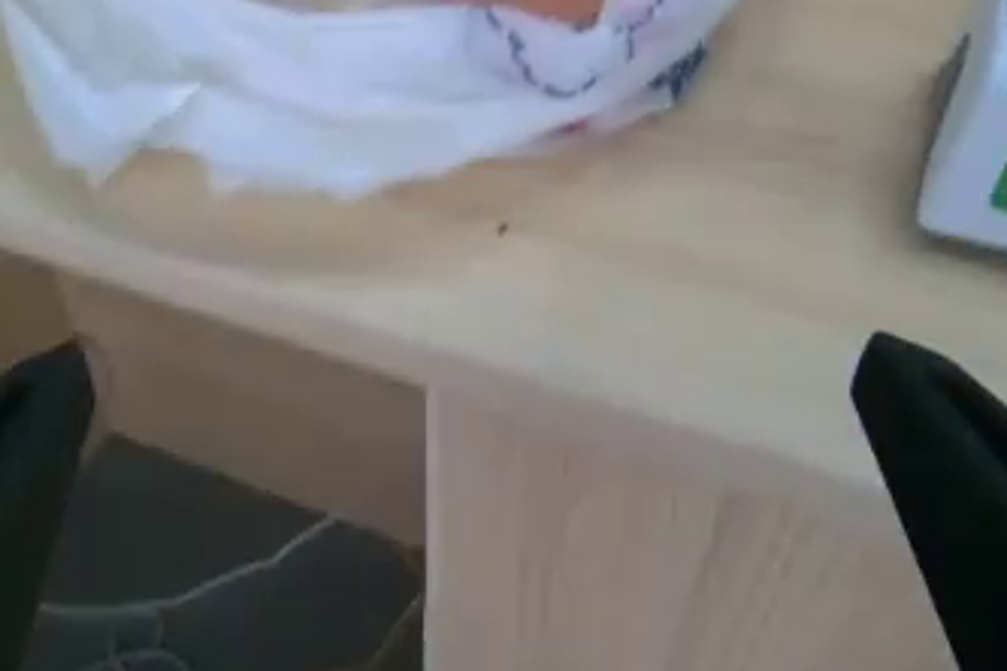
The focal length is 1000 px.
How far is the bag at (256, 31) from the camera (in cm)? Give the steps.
Physical size ≈ 22.9 cm
Edges: (7, 31), (709, 31)
Apparent size = 709 − 7 = 702 px
Depth = focal length × physical size / apparent size = 1000 × 22.9 / 702 = 32.6 cm
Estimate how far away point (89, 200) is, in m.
0.35
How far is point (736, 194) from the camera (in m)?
0.33
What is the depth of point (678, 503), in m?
0.29
